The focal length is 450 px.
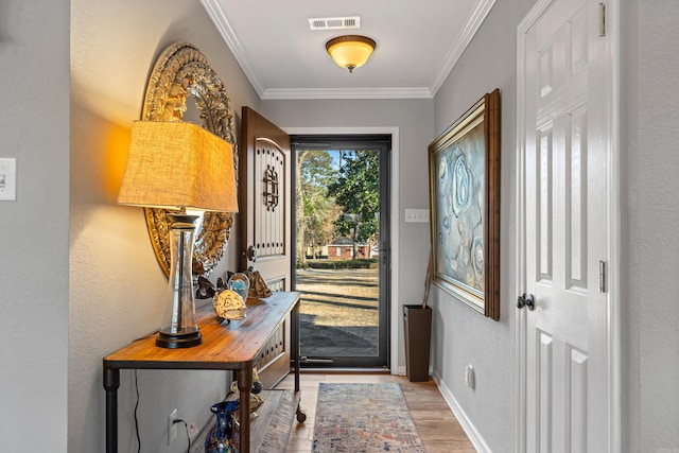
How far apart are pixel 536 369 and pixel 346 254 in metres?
2.51

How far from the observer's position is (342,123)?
157 inches

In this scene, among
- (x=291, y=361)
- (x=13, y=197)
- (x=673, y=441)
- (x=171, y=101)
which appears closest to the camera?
(x=673, y=441)

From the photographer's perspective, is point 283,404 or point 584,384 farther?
point 283,404

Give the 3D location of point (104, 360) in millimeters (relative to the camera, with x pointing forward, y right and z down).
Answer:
(1403, -731, 416)

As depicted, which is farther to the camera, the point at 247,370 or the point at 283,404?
the point at 283,404

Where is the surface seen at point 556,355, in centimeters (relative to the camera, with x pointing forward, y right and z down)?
(164, 79, 47)

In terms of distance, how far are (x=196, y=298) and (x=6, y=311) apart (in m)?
0.95

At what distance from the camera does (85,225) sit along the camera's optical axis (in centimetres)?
136

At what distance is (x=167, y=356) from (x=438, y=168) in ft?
8.81

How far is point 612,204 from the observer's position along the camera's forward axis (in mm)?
1263

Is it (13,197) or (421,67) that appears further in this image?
(421,67)

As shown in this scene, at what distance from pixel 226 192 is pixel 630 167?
1264 millimetres

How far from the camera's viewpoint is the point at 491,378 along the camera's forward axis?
2.38 meters

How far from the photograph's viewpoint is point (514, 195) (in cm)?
208

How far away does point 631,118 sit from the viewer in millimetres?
1205

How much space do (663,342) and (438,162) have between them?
103 inches

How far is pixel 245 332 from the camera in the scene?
5.70ft

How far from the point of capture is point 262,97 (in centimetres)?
396

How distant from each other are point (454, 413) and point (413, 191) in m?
1.81

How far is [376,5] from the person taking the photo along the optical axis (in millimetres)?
2475

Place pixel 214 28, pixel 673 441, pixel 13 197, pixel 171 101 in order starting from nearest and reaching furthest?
pixel 673 441 → pixel 13 197 → pixel 171 101 → pixel 214 28

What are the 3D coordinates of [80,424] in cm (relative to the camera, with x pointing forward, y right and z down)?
(133, -76, 58)
